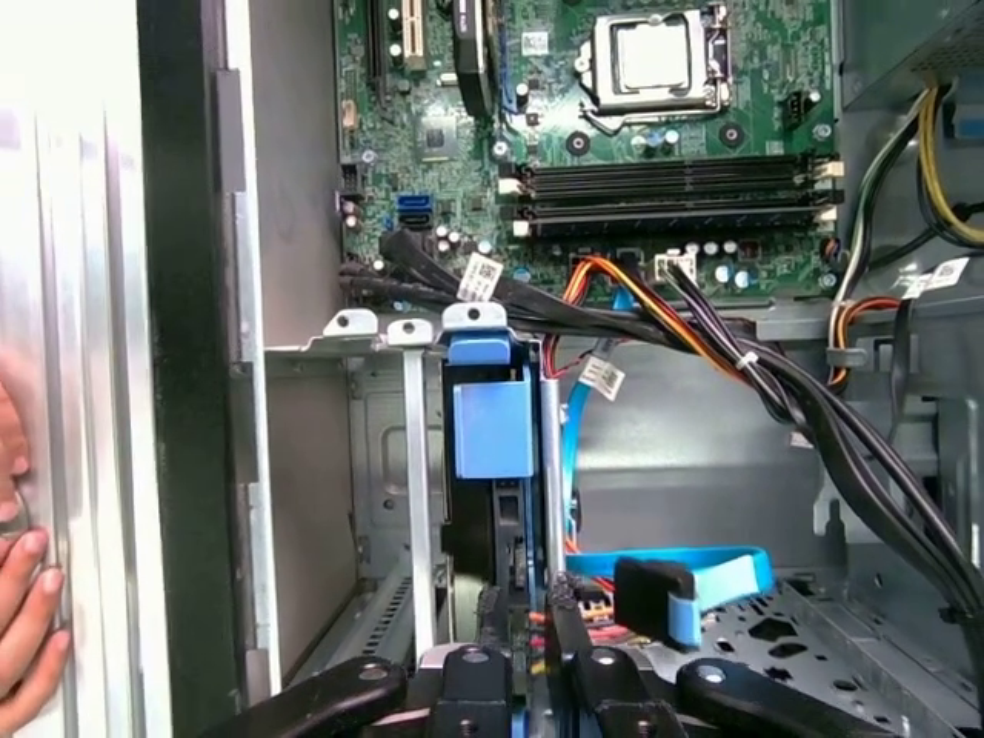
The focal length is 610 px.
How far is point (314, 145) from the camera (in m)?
0.272
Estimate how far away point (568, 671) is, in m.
0.111
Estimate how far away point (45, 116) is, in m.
0.334
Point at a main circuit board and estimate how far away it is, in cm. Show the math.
Pixel: (415, 149)
Endpoints: (342, 149), (835, 149)
Size in the image = 835 − 342 = 493 px
Physical size ≈ 24.4 cm
Depth = focal length × physical size ÷ size in the image = 610 × 24.4 ÷ 493 = 30.2 cm
